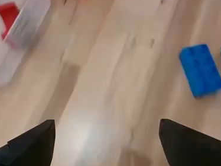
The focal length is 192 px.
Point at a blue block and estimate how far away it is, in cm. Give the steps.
Pixel: (201, 70)
Edges: (191, 46), (210, 94)
Size in the image = √((210 − 191)² + (94 − 46)²) = 52 px
Physical size ≈ 6.8 cm
Distance = focal length × physical size / size in the image = 192 × 6.8 / 52 = 25.1 cm
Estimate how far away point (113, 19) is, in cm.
30.7
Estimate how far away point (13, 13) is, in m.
0.305
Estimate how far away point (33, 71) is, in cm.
29.7
